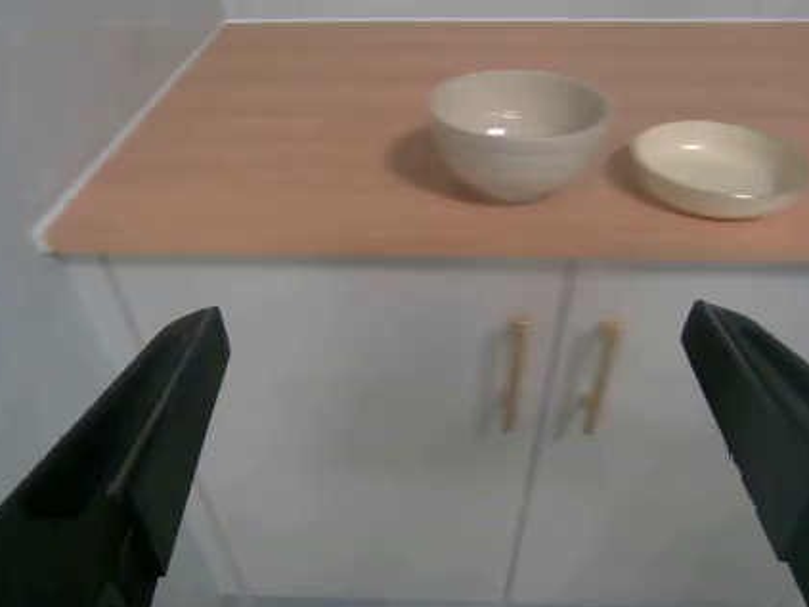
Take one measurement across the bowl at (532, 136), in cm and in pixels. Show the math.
Real size ≈ 12.2 cm
Edges: (435, 136), (603, 136)
Size in pixels = 603 - 435 = 168 px
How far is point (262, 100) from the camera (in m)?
0.664
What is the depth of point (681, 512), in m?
0.749
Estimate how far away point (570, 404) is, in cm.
62.0
